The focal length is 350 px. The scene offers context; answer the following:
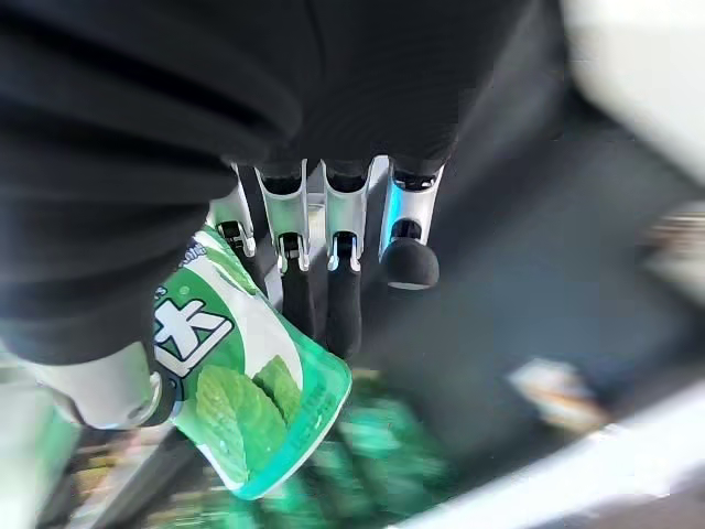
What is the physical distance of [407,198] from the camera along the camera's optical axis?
5.33 inches

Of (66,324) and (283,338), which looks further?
(283,338)

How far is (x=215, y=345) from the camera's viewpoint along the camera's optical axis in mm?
113

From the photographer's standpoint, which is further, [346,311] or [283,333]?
[346,311]

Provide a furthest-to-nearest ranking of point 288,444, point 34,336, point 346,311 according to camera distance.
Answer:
1. point 346,311
2. point 288,444
3. point 34,336

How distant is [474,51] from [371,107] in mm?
21

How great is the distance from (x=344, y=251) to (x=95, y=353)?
11.3 cm

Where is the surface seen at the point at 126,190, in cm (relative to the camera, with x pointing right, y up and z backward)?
(-3.2, 1.4, -5.3)

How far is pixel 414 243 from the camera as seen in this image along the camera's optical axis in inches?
5.50

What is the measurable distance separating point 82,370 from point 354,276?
114 mm

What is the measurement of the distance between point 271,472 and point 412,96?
0.372 ft

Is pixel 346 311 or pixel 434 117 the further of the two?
pixel 346 311

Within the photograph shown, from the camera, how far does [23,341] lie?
61mm

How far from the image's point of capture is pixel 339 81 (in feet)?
0.205

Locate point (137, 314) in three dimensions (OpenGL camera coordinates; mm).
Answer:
(-40, -6, -70)

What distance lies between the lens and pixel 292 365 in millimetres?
121

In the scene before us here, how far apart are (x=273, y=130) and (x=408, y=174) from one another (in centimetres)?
7.3

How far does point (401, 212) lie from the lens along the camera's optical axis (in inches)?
5.54

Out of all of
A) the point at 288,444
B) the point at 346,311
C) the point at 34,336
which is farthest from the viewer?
the point at 346,311

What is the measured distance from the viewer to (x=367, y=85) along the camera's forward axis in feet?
0.215

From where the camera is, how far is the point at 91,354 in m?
0.068

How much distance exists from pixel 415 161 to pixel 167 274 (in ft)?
0.263

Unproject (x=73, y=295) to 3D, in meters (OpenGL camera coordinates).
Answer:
(-0.045, -0.002, -0.059)
